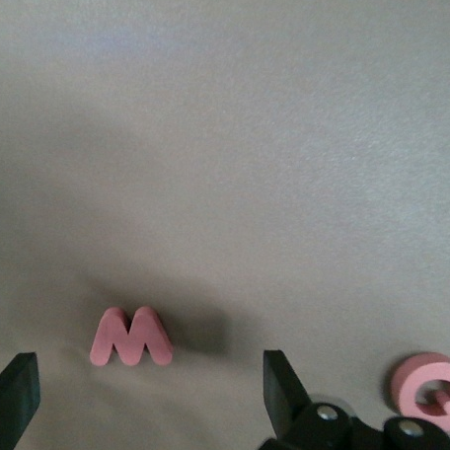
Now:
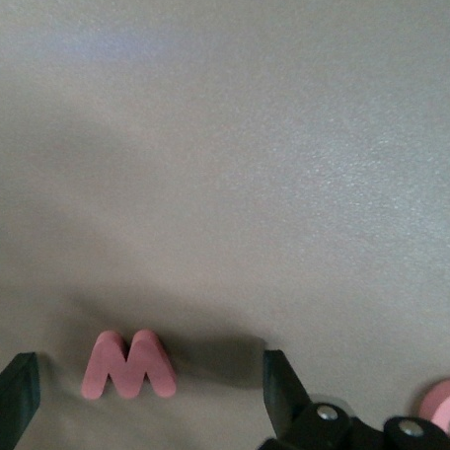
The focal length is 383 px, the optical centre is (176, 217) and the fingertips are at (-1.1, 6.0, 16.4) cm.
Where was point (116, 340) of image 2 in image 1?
[120, 315]
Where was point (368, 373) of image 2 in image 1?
[345, 348]
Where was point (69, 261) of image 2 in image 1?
[78, 246]
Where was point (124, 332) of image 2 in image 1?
[127, 307]
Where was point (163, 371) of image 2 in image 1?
[160, 343]
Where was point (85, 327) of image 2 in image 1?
[93, 302]
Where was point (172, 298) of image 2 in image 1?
[169, 279]
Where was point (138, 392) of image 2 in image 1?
[139, 360]
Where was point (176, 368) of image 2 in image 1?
[172, 340]
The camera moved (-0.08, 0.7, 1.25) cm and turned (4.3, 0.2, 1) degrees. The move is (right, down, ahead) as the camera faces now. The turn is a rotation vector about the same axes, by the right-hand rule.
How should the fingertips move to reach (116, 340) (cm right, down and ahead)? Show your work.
Match in image 1: (120, 315)
Lens distortion: small
Without the rotation = (120, 315) rotated by (-4.3, -0.2, -1) degrees = (119, 347)
Parallax in y = 347 - 340 = 7 px, too small to triangulate
Depth ≈ 14.4 cm
Right of the camera = (x - centre x) × depth / focal length = (116 - 176) × 14.4 / 383 = -2.3 cm
Down from the camera = (y - centre y) × depth / focal length = (340 - 217) × 14.4 / 383 = 4.6 cm
Offset = (right, down, depth) - fingertips = (-2.3, 4.6, 14.4) - (-1.1, 6.0, 16.4) = (-1.2, -1.4, -2.0) cm
Would the fingertips close on that exact spot? maybe
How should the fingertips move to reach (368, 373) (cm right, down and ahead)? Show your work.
Match in image 1: (345, 348)
Lens distortion: small
Without the rotation = (345, 348) rotated by (-4.3, -0.2, -1) degrees = (351, 378)
Parallax in x = 351 - 368 = -17 px
Pixels from centre = 351 - 176 = 175 px
Depth = (focal length × move right - pixels from centre × move ahead) / parallax = (383 × (-0.08) - 175 × 1.25) / (-17) = (-30.64 - 218.75) / (-17) = -249.39 / (-17) = 14.7 cm
Right of the camera = (x - centre x) × depth / focal length = (368 - 176) × 14.7 / 383 = 7.4 cm
Down from the camera = (y - centre y) × depth / focal length = (373 - 217) × 14.7 / 383 = 6.0 cm
Offset = (right, down, depth) - fingertips = (7.4, 6.0, 14.7) - (-1.1, 6.0, 16.4) = (8.5, 0.0, -1.7) cm
Would the fingertips close on that exact spot? no
